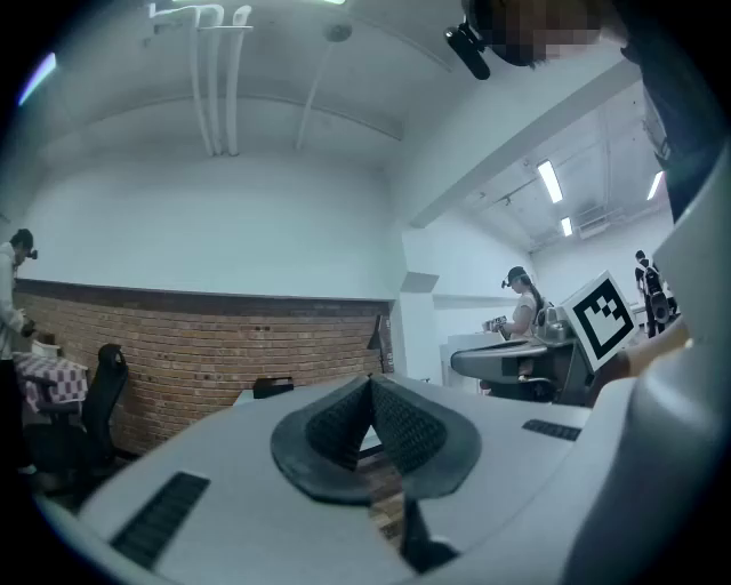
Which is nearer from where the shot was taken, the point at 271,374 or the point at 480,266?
the point at 271,374

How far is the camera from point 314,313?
4.413 ft

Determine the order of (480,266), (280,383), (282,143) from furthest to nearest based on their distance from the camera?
1. (480,266)
2. (282,143)
3. (280,383)

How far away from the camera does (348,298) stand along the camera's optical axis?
1.39m

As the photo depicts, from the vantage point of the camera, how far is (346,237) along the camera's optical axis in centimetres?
149.1

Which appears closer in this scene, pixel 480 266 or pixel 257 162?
pixel 257 162

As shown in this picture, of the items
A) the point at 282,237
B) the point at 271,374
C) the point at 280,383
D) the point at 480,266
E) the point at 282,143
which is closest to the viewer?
the point at 280,383

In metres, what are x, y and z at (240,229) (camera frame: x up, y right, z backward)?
(0.463, -0.954, -1.103)

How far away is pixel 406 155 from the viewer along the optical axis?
157.0cm

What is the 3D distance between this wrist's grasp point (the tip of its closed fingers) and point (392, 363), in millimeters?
1555

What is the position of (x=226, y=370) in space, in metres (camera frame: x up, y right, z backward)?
(-0.569, -0.977, -0.951)

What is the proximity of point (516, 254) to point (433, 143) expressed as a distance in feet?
12.20

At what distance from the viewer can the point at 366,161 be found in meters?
1.84

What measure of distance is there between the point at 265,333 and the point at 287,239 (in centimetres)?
73.2

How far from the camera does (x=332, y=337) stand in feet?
4.46

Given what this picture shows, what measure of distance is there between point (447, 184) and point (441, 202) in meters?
0.17

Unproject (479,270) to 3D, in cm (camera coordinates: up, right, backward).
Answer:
(29.6, 169.4, -231.2)

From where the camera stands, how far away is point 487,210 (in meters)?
2.59

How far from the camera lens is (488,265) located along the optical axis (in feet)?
8.14

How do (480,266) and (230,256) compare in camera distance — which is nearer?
(230,256)

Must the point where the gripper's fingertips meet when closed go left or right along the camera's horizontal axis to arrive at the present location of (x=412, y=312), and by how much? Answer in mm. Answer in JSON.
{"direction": "right", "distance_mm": 417}

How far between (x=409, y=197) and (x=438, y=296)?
110.1cm

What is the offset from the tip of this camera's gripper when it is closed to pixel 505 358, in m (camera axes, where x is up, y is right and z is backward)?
(-0.011, 0.123, -0.020)

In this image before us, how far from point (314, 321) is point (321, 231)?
755 millimetres

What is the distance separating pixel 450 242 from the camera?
214.3cm

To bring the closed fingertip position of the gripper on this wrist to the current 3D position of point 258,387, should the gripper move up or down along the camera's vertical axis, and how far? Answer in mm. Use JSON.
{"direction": "down", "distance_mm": 537}

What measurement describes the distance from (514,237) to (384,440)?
16.617ft
